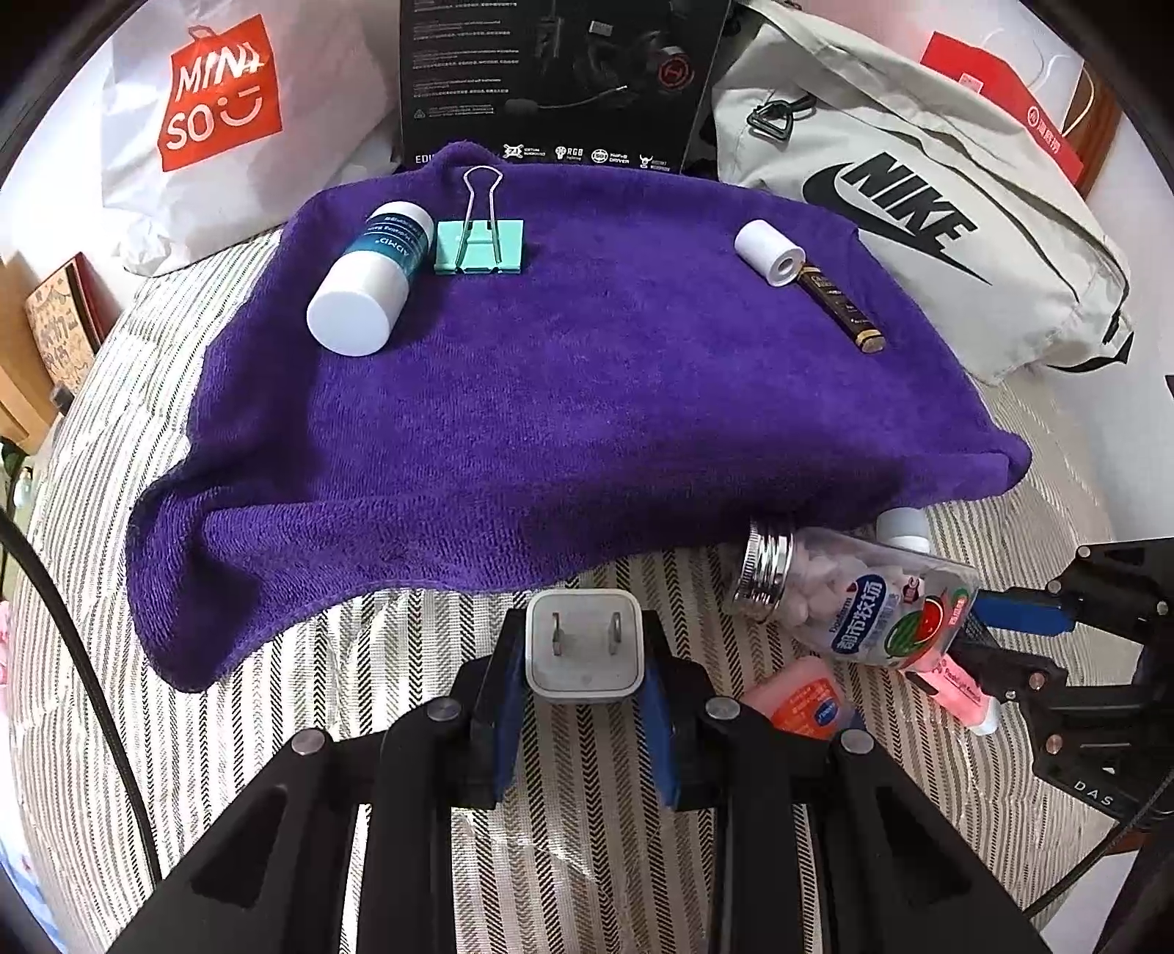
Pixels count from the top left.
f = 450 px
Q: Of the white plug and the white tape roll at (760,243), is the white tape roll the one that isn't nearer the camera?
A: yes
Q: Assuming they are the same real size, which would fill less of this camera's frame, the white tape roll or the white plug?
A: the white tape roll
